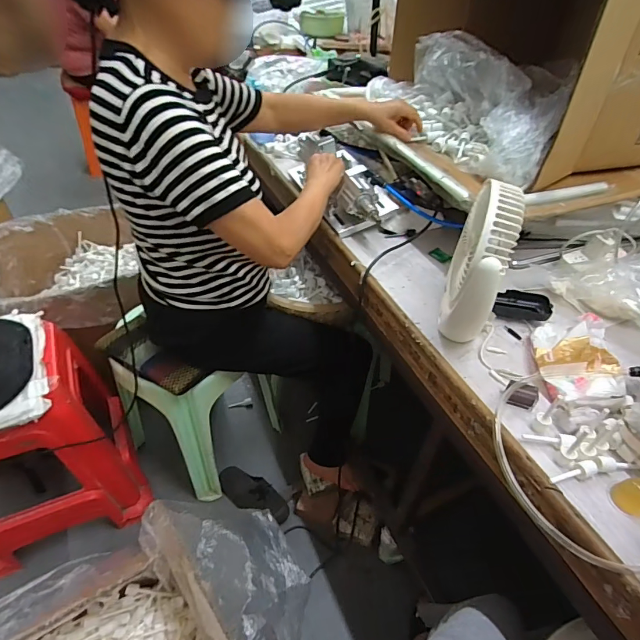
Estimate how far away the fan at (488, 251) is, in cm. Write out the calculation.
Edges: (508, 184), (452, 342)
Real span across the line of sight ≈ 23.8 cm
Apparent span = √((508 - 452)² + (342 - 184)²) = 168 px
Focal length ≈ 410 px
Distance = focal length · real span / apparent span = 410 · 23.8 / 168 = 58.1 cm
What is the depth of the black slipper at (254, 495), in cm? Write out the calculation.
Edges: (219, 480), (290, 509)
Real span across the line of sight ≈ 21.2 cm
Apparent span = √((290 - 219)² + (509 - 480)²) = 77 px
Distance = focal length · real span / apparent span = 410 · 21.2 / 77 = 112.9 cm
